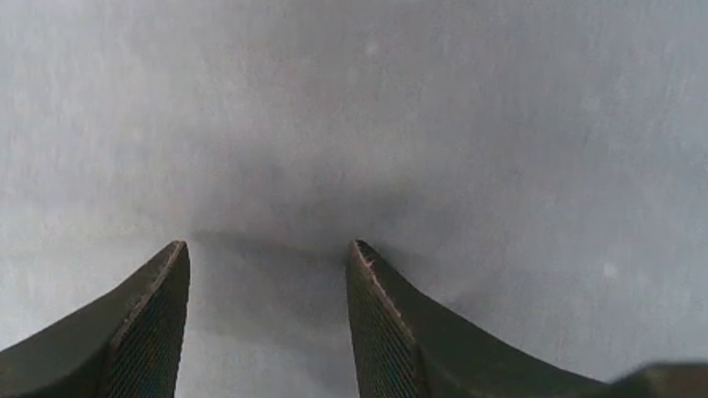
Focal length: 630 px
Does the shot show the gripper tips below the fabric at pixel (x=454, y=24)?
yes
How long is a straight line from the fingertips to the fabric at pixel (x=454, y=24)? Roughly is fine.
67 mm
